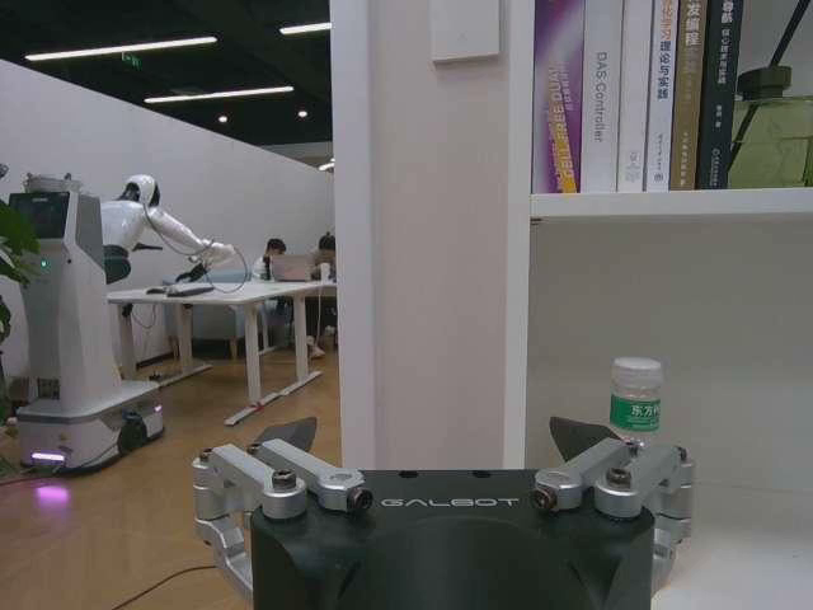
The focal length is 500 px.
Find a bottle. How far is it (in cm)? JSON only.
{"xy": [637, 375], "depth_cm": 42.2}
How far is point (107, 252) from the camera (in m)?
2.518
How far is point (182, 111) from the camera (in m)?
6.377
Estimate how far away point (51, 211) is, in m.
2.191
